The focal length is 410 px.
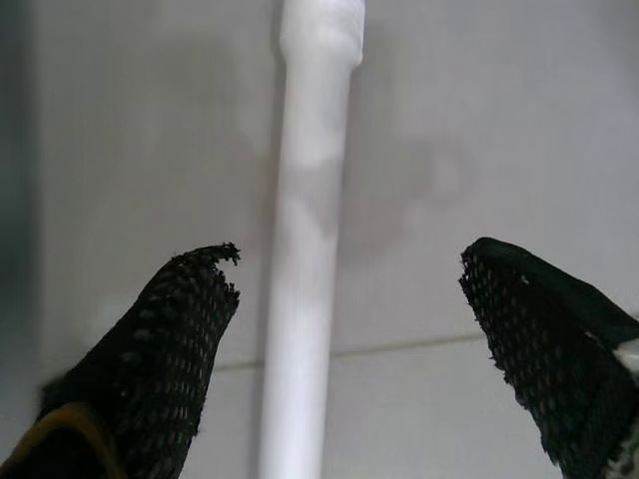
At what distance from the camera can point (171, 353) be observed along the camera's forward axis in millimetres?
68

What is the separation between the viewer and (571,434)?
0.214 ft

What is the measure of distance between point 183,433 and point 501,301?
0.221ft

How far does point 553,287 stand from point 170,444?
71 millimetres

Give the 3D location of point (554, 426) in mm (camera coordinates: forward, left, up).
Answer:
(69, -41, -33)

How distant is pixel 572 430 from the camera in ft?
0.213

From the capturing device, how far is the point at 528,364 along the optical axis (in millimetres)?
75

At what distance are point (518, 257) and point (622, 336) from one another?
0.025 meters

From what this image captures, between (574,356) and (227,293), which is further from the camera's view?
(227,293)

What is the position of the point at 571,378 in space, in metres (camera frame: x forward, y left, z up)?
(0.064, -0.041, -0.023)

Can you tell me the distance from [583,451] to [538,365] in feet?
0.046

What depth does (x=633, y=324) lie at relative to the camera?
6.1 centimetres

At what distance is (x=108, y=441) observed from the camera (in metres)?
0.054

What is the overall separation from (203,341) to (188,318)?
0.033 feet

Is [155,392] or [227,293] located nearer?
[155,392]

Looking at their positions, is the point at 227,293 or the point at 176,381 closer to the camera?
the point at 176,381

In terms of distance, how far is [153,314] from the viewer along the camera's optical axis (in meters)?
0.068

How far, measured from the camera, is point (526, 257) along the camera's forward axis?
0.080m

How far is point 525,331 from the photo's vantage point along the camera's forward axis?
0.076m

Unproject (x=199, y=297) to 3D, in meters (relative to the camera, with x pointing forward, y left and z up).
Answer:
(0.081, 0.024, -0.013)
